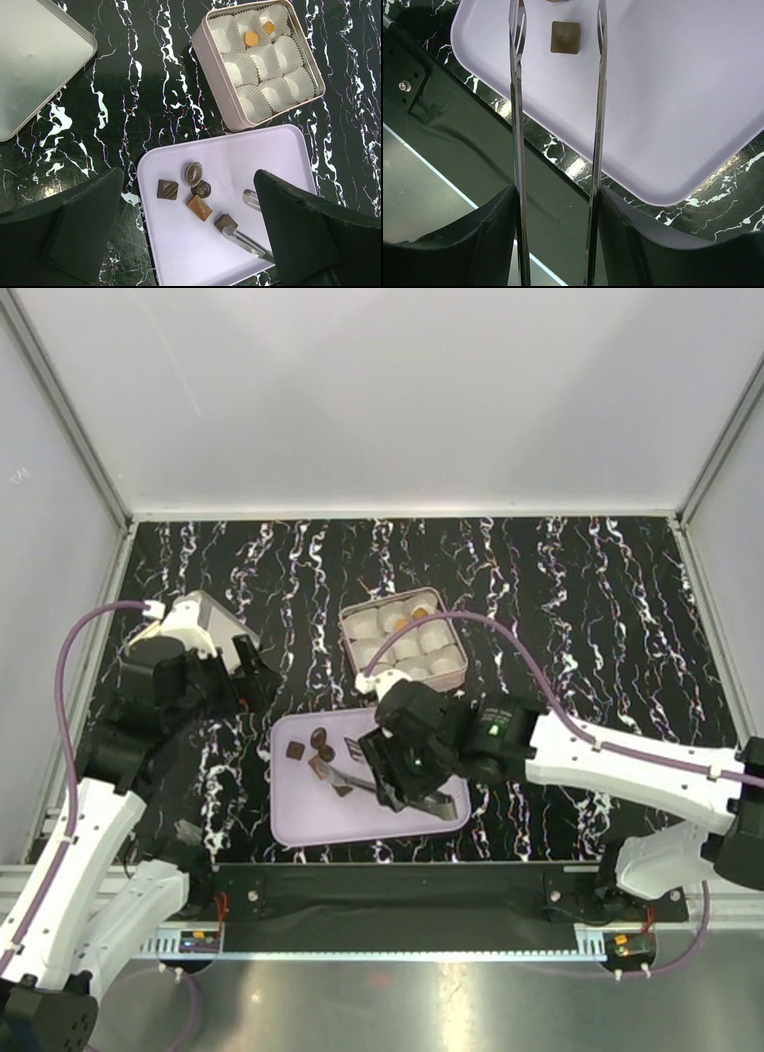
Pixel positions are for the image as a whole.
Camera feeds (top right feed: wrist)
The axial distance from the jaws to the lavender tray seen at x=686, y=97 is 118 mm.
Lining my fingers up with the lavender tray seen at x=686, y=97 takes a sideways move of 124 mm right.
